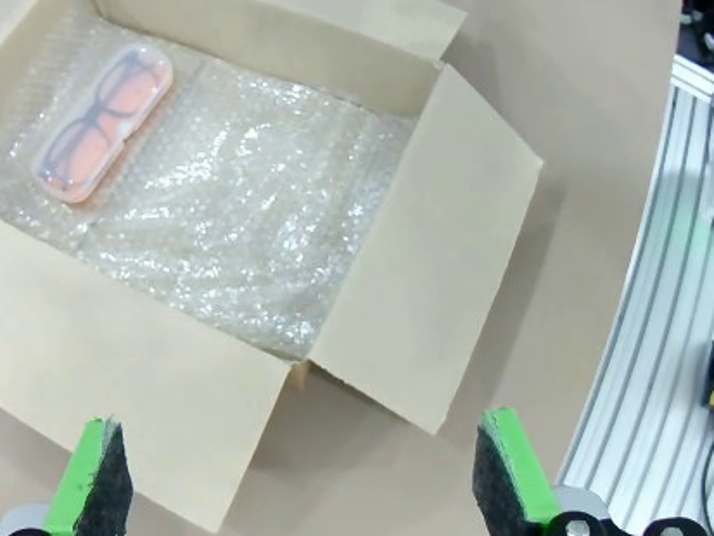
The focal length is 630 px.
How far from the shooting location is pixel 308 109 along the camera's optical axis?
1.770 feet

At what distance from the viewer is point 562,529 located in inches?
3.91

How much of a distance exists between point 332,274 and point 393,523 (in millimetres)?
196

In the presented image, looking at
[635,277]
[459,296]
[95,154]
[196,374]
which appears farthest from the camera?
[635,277]

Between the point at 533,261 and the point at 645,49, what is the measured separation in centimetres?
30.4

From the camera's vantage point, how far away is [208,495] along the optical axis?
1.271ft

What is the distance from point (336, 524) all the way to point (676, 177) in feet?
2.009

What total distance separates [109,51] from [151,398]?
35.2cm

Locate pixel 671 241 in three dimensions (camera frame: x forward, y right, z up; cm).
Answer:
(71.1, 39.0, 3.1)

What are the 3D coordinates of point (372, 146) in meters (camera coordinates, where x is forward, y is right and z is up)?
(0.528, 0.014, 0.103)

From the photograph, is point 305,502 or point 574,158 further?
point 574,158

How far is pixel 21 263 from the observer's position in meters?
0.397

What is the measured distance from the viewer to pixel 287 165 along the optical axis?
51.9 cm

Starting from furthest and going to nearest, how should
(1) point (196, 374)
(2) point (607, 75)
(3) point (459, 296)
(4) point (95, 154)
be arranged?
1. (2) point (607, 75)
2. (4) point (95, 154)
3. (3) point (459, 296)
4. (1) point (196, 374)

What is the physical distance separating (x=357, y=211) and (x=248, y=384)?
0.184 meters

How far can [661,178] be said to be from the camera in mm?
743

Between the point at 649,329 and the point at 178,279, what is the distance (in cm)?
51.6

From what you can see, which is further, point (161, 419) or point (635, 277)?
point (635, 277)

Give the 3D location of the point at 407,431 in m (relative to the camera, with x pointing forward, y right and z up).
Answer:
(0.469, 0.040, -0.125)

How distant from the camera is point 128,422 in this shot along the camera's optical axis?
1.284 feet

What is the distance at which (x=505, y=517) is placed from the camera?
4.62 inches

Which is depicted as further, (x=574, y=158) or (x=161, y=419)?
(x=574, y=158)

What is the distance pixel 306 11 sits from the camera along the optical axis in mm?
476
